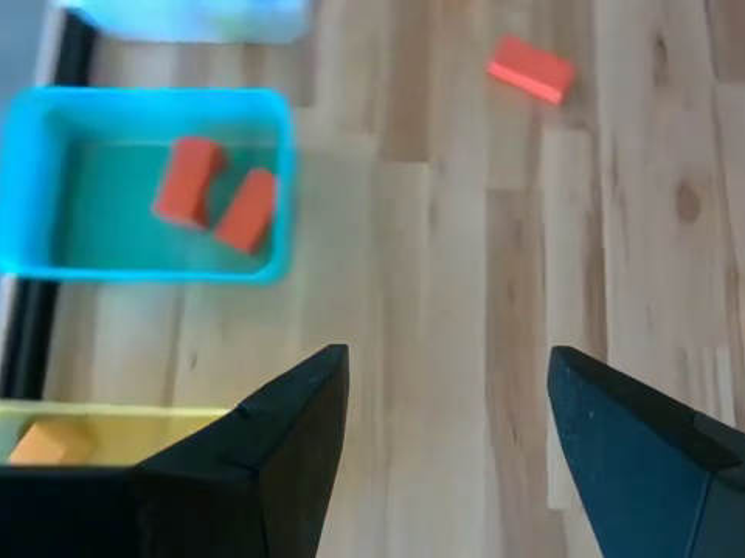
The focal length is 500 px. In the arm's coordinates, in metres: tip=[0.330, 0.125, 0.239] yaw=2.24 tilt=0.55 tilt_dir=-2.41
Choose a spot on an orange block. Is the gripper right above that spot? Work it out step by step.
Orange block: pixel (51, 442)
Where the gripper would land: (442, 382)
Error right in the image ≈ -0.253 m
Error up in the image ≈ -0.038 m
Image right, in the arm's axes = (cos(yaw), sin(yaw)) = (cos(2.24), sin(2.24)) = (-0.620, 0.784)
Image up, in the arm's axes = (-sin(yaw), cos(yaw)) = (-0.784, -0.620)
Move = error right × image right + error up × image up = -0.253 × (-0.620, 0.784) + (-0.038) × (-0.784, -0.620) = (0.187, -0.175) m
Goal = tip + move = (0.330, 0.125) + (0.187, -0.175) = (0.517, -0.050) m
Length of the move = √(0.187² + (-0.175)²) = 0.256 m
Lined up (within 0.02 m)? 0.256 ≥ 0.02, so no
